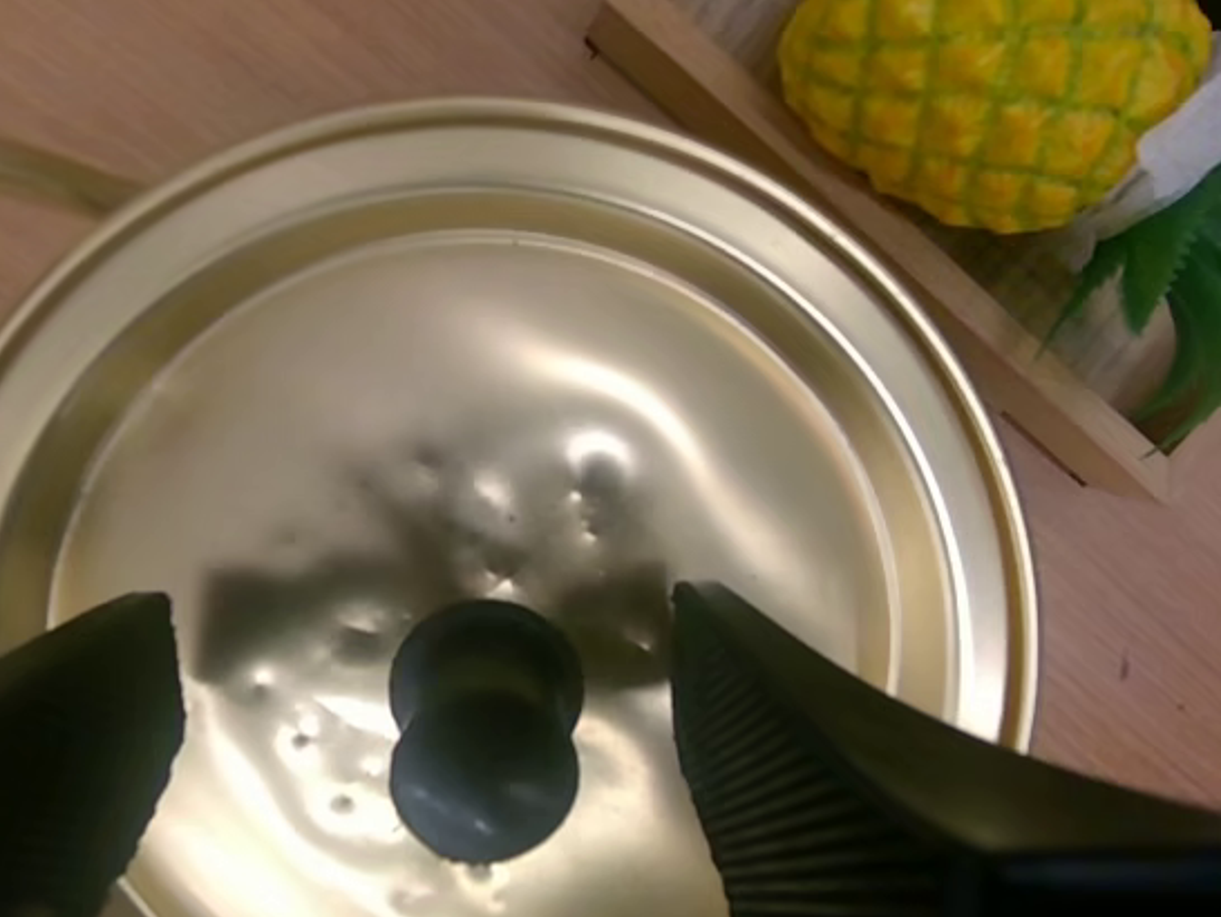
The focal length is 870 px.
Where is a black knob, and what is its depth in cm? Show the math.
Location: (484, 728)
Opposite edges: (401, 732), (573, 732)
Size in pixels = 573 − 401 = 172 px
True size ≈ 2.0 cm
Depth = focal length × true size / size in pixels = 870 × 2.0 / 172 = 10.1 cm
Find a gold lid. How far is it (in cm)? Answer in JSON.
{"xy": [468, 383], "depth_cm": 13.0}
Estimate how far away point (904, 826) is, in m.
0.06
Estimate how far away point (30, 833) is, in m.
0.09
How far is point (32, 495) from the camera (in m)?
0.12
